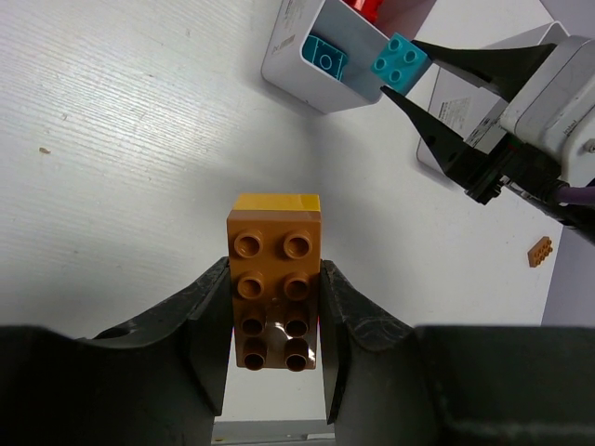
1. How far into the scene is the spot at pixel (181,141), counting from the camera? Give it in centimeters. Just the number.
32.1
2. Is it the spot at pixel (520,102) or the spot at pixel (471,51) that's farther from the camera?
spot at pixel (471,51)
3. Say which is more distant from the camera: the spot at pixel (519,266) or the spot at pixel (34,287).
spot at pixel (519,266)
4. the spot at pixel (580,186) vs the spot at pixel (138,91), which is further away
spot at pixel (138,91)
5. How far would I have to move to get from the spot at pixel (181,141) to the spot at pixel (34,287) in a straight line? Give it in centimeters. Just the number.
16.3
